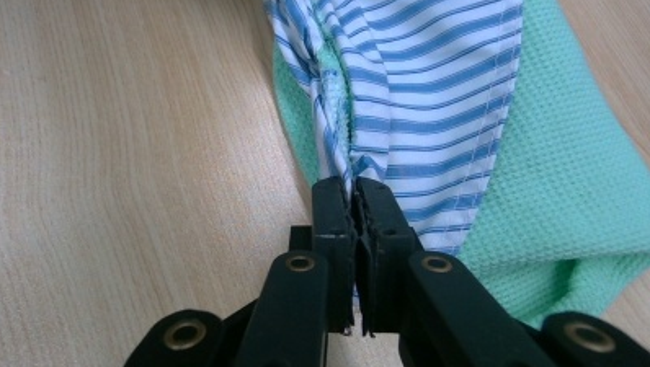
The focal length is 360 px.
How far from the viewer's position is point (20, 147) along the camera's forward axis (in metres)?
0.114

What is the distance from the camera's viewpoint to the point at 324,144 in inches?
3.83

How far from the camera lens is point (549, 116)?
132mm

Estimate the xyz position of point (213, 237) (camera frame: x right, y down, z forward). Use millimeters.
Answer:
(-37, 18, 117)

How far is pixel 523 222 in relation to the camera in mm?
123

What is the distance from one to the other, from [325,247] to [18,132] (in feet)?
0.376

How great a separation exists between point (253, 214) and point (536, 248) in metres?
0.096

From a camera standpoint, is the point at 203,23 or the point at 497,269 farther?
the point at 203,23

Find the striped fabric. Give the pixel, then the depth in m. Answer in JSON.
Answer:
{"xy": [428, 87], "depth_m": 0.128}

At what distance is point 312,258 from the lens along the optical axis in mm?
70

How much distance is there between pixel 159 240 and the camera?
0.372 feet

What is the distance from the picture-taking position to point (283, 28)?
0.386ft

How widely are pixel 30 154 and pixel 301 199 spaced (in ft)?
0.299

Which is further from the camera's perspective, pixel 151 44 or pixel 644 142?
pixel 644 142

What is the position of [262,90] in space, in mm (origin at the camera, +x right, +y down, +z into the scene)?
(-24, -36, 136)

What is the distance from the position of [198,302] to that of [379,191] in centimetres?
6.7

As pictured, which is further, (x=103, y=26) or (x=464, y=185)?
(x=103, y=26)

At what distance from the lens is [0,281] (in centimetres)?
10.2
